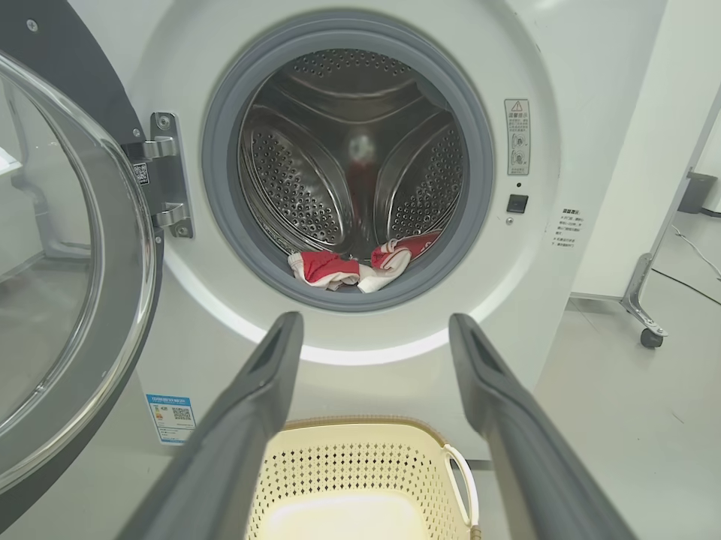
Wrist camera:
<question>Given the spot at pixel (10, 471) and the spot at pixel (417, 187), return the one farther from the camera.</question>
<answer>The spot at pixel (417, 187).</answer>
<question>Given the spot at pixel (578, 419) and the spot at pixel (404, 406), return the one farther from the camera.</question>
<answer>The spot at pixel (578, 419).</answer>
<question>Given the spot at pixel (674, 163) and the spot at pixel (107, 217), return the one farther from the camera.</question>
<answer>The spot at pixel (674, 163).</answer>
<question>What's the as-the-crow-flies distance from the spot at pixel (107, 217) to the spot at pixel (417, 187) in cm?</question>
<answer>About 60.6 cm.</answer>
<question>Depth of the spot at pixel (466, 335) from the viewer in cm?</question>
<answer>About 9.3 cm.</answer>
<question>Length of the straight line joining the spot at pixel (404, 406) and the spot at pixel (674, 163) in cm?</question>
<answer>About 101.0 cm.</answer>
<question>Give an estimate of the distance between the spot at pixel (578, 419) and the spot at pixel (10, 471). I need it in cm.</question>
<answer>About 89.6 cm.</answer>
